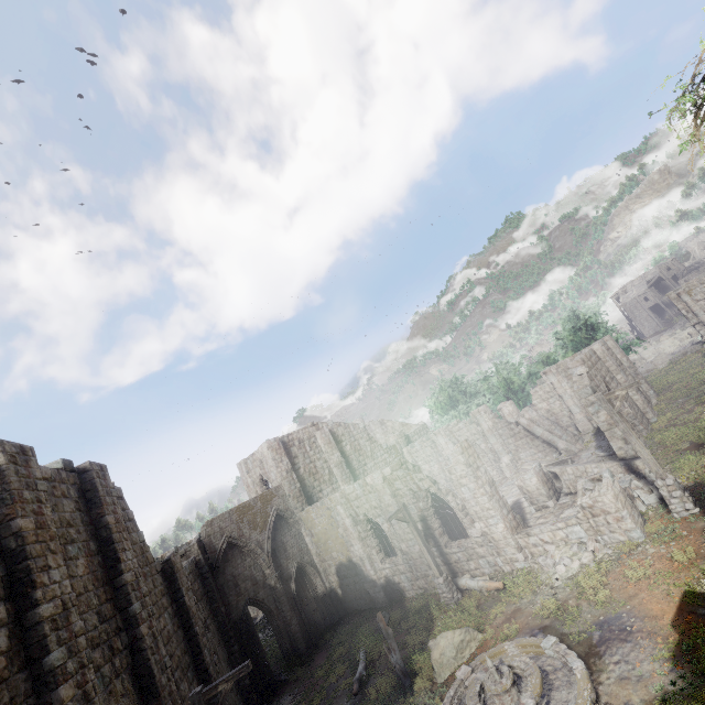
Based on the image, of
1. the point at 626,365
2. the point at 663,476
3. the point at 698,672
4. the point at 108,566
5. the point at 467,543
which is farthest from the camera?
the point at 626,365

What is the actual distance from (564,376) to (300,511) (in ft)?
81.6

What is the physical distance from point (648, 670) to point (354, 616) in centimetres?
1919

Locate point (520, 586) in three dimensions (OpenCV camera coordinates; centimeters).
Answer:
(676, 942, 1419)

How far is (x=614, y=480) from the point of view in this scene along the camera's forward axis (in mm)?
13594

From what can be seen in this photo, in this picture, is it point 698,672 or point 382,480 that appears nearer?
point 698,672

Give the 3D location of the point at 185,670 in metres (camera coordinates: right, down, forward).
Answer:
(-6.50, 12.38, 13.73)

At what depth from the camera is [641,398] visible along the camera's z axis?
23.5 metres

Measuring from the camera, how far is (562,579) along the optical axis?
12938 millimetres

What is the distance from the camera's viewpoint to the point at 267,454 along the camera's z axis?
28.0 meters

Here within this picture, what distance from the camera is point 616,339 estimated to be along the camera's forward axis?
105 feet

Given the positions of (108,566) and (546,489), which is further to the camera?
(546,489)

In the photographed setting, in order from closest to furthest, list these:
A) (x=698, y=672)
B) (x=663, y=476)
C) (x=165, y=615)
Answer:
(x=698, y=672)
(x=663, y=476)
(x=165, y=615)

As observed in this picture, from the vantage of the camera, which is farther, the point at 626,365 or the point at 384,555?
the point at 626,365

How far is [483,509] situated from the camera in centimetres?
1628

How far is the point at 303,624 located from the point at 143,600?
573 inches

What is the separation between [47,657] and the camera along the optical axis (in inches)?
292

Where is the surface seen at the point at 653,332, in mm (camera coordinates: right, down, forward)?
(56997, -3855, 66688)

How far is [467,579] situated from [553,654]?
279 inches

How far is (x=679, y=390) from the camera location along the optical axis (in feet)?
84.1

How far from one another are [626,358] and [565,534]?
19.5 m

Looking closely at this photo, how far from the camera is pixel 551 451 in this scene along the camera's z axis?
27.6 meters

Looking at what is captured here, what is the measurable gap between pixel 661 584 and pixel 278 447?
23.5 m
